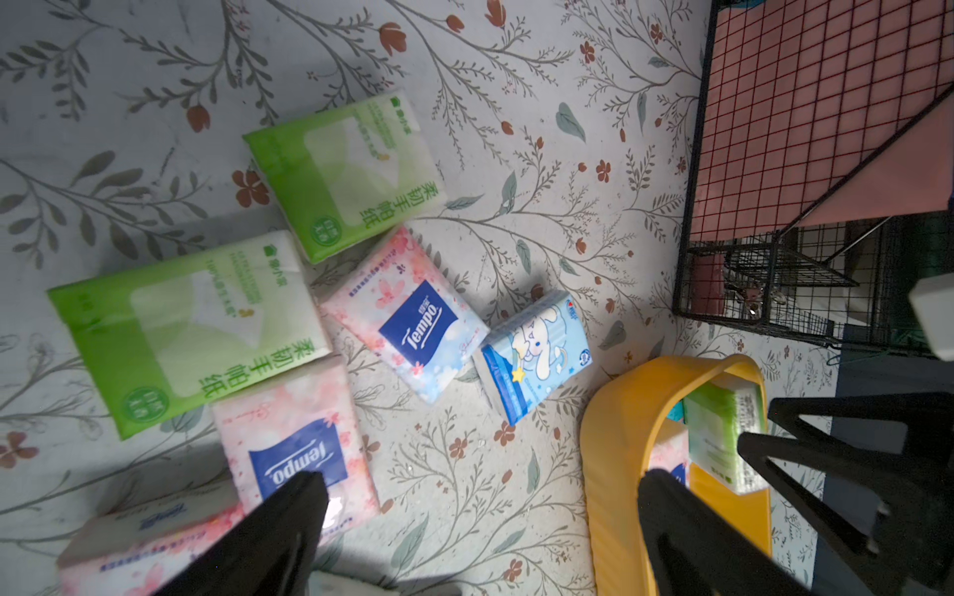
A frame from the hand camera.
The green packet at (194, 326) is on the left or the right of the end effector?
Left, judging by the image.

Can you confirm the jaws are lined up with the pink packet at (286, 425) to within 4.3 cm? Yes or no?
No.

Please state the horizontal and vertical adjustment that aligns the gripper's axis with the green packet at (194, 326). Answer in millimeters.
Move 104 mm left and 24 mm up.

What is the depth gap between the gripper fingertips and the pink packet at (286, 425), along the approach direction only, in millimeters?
I'd say 39 mm.

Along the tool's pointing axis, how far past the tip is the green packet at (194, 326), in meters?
About 0.04 m along the axis.

